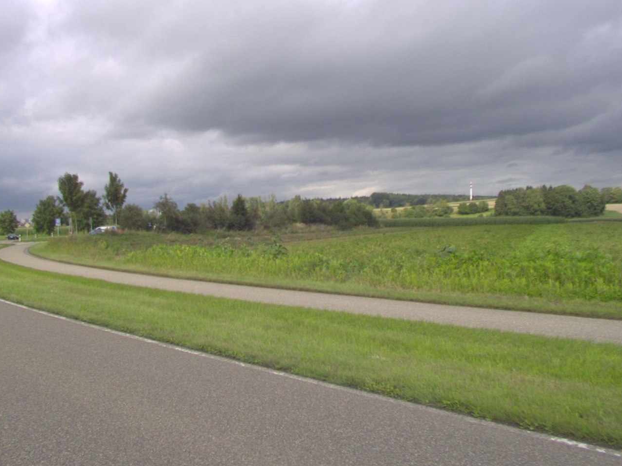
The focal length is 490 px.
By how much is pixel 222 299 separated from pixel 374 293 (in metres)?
3.76

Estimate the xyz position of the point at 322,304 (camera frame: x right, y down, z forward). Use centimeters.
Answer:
(22, 155, 1098)

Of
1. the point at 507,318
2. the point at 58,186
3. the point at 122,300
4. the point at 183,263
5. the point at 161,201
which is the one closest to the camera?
the point at 507,318

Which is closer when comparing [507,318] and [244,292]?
[507,318]

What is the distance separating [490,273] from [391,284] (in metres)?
2.52

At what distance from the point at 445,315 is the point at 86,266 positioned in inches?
755

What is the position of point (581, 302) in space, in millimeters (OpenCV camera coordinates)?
(5219, 1319, 10349)

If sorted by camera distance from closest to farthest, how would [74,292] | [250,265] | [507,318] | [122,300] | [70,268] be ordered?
[507,318], [122,300], [74,292], [250,265], [70,268]

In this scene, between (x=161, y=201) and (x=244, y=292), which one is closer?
(x=244, y=292)

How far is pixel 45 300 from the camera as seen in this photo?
35.9ft

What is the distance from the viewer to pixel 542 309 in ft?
32.5

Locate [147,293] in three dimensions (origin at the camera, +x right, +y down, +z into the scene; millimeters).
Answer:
(-4330, 1563, 12456)

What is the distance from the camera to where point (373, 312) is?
9.92 meters

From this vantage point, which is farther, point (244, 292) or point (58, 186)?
point (58, 186)

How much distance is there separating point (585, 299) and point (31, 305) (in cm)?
1144

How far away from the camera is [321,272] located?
55.8 feet

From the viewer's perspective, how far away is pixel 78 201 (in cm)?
4886

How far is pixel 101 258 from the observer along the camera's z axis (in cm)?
2651

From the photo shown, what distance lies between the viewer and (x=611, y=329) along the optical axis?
8252 mm

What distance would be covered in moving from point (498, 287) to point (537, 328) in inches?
123

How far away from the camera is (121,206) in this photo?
56.3 m

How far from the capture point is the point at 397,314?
9.69 metres

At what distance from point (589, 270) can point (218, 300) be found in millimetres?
8406
